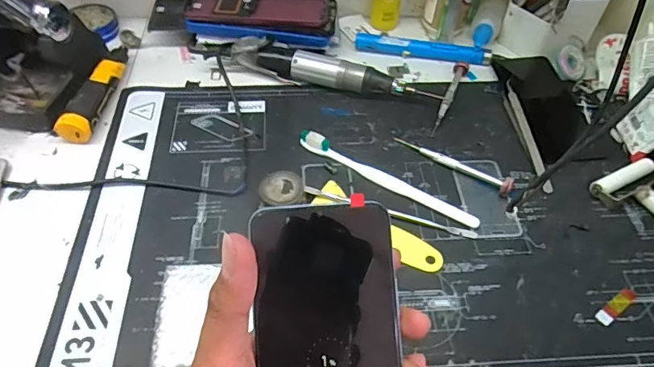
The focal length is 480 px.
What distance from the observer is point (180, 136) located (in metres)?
0.496

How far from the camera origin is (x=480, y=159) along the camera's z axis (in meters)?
0.484

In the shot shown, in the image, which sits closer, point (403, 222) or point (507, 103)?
point (403, 222)

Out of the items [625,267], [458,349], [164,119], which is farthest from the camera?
[164,119]

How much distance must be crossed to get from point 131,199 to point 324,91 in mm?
237

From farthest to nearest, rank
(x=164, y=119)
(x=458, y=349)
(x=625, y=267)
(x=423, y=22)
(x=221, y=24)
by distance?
(x=423, y=22)
(x=221, y=24)
(x=164, y=119)
(x=625, y=267)
(x=458, y=349)

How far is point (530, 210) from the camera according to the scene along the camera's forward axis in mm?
449

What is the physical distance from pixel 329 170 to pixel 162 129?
0.180 meters

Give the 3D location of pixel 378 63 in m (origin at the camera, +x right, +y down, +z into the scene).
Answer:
(0.063, -0.147, 0.591)

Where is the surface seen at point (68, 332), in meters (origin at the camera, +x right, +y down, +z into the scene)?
(-0.189, 0.109, 0.354)

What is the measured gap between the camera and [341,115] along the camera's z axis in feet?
1.725

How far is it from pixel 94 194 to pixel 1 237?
0.259ft

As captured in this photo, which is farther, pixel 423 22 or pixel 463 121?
pixel 423 22

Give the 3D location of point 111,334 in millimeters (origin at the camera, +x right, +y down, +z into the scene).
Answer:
(-159, 111, 357)

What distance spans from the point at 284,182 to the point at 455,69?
27.2 centimetres

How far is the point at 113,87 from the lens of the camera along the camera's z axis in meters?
0.519

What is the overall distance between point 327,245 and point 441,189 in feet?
0.420

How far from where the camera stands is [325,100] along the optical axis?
0.541 meters

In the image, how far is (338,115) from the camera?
0.526 m

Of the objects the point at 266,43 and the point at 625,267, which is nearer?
the point at 625,267

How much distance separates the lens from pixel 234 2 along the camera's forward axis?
1.917 feet

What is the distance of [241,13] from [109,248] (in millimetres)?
315

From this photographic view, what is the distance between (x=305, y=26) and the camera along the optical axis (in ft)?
1.859
